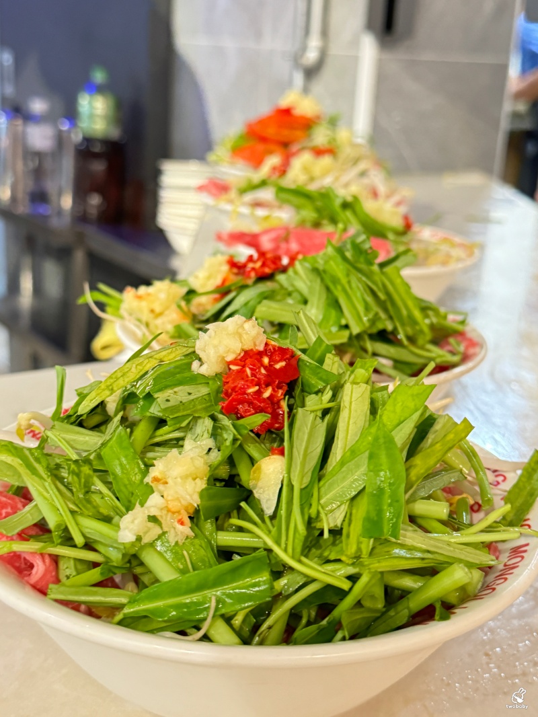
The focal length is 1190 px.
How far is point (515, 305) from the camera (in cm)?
104.9
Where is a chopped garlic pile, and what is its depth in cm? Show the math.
Pixel: (171, 495)
Endpoints: (129, 542), (210, 438)
Apparent size = √((210 − 129)² + (542 − 438)²) = 132 px
Actual size ≈ 5.3 cm
Depth = focal length × actual size ÷ apparent size = 1190 × 5.3 ÷ 132 = 47.8 cm
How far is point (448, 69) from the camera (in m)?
2.03
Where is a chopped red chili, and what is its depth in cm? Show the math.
Pixel: (259, 384)
Endpoints: (244, 417), (278, 346)
Apparent size = √((278 − 244)² + (417 − 346)²) = 79 px
Actual size ≈ 3.4 cm
Depth = focal length × actual size ÷ apparent size = 1190 × 3.4 ÷ 79 = 51.2 cm
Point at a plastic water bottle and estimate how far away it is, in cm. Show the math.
Pixel: (40, 157)
Endpoints: (37, 97), (44, 214)
Apparent size = √((44 − 37)² + (214 − 97)²) = 117 px
Actual size ≈ 18.9 cm
Depth = focal length × actual size ÷ apparent size = 1190 × 18.9 ÷ 117 = 192.2 cm
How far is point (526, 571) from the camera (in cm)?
49.0
